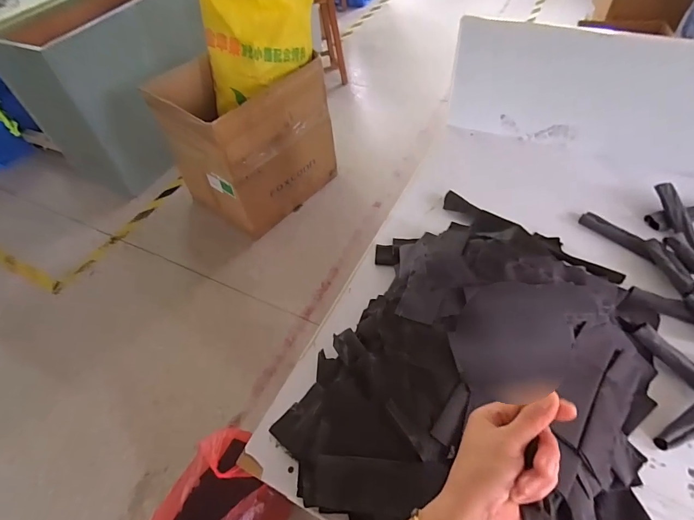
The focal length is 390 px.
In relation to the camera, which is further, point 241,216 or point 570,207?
point 241,216

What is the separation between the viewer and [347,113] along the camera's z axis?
2.415 metres

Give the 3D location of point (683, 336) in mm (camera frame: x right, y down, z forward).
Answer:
(516, 117, 593)

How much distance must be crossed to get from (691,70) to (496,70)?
35.0 cm

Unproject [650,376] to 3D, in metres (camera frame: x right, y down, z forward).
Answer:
(0.434, 0.167, 0.555)

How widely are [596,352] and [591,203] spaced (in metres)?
0.382

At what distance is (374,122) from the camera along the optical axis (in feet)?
9.170

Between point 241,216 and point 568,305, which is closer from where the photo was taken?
point 568,305

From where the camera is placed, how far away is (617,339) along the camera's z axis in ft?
1.848

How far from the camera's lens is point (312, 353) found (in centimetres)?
61.3

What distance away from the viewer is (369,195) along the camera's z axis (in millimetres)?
1887

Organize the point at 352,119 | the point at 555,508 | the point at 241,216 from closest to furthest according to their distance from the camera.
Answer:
the point at 555,508
the point at 241,216
the point at 352,119

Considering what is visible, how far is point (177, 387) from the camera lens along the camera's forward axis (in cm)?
147.1

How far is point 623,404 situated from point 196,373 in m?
1.422

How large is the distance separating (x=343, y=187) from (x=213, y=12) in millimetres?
906

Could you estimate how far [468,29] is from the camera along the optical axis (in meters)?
0.819

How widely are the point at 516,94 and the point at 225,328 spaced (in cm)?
140.8

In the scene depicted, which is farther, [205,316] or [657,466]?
[205,316]

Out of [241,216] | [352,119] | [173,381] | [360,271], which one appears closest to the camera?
[360,271]

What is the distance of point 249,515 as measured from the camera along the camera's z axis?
92.4 centimetres

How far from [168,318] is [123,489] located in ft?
2.266

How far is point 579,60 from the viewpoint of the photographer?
799 mm

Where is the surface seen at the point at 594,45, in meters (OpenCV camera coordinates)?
(0.497, -0.430, 0.776)
